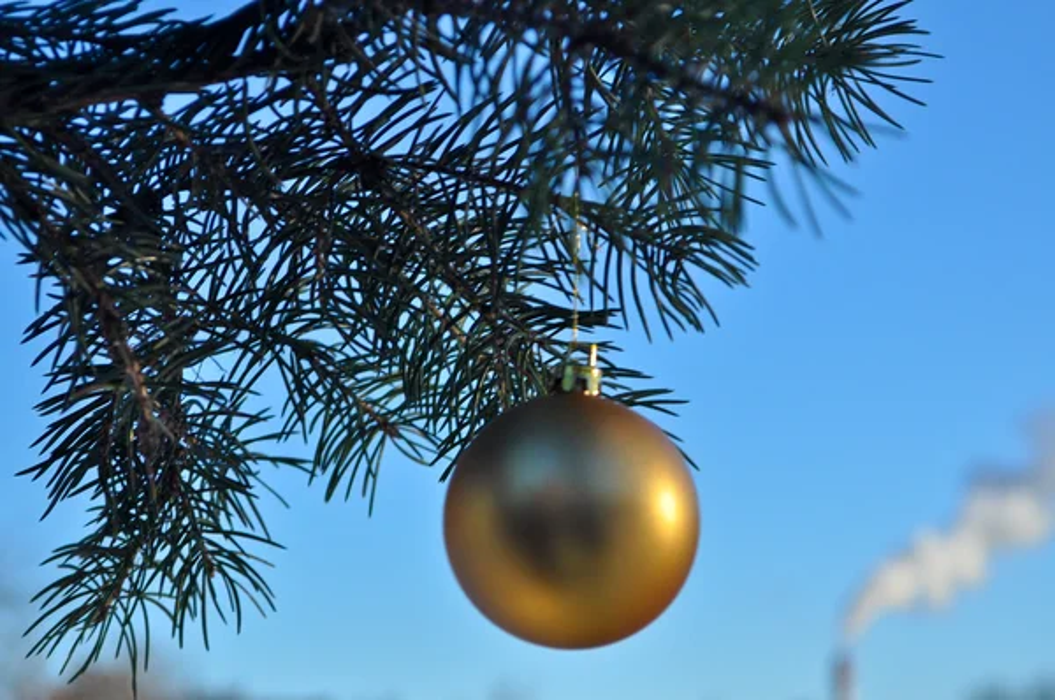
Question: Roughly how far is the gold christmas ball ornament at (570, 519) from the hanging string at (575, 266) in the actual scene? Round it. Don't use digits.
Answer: Eight centimetres.

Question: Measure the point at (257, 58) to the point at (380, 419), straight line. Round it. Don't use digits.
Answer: Sixteen centimetres.

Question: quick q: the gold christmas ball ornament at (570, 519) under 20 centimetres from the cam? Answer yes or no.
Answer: No.

